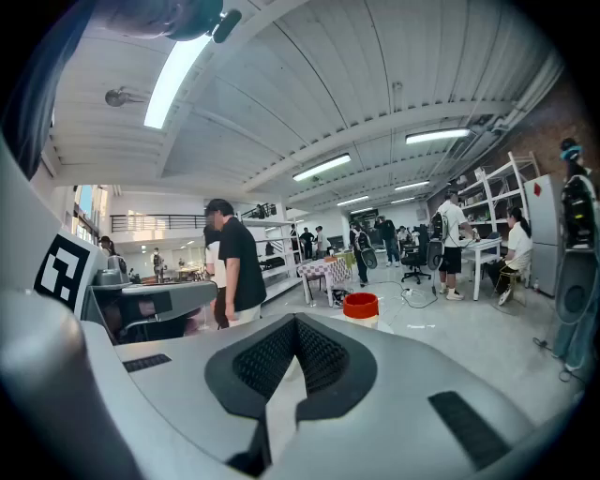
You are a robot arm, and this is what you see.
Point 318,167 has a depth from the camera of 232 centimetres.
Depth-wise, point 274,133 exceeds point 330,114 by 26 centimetres.
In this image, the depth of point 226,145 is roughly 178 centimetres.
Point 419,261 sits 233 centimetres from the camera.
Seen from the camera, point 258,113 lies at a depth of 135 centimetres.
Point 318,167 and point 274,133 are 94 centimetres apart.
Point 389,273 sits 324 centimetres from the camera.
